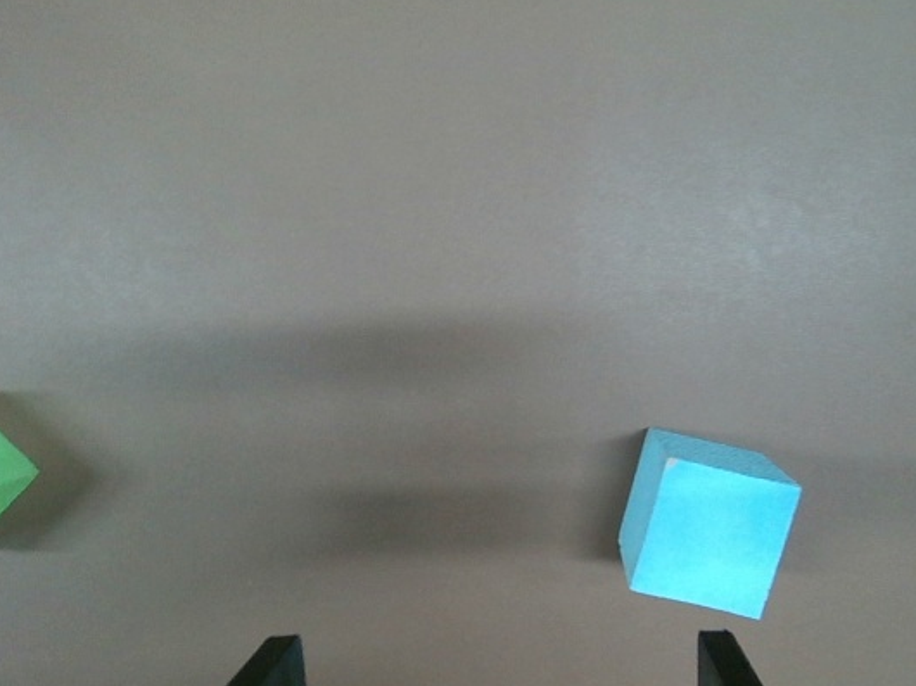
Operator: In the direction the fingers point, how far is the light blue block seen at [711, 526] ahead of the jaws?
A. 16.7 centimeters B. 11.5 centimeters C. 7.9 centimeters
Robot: B
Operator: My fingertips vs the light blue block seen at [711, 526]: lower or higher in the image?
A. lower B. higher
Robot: A
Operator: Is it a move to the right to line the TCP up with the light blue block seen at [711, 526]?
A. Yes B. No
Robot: A
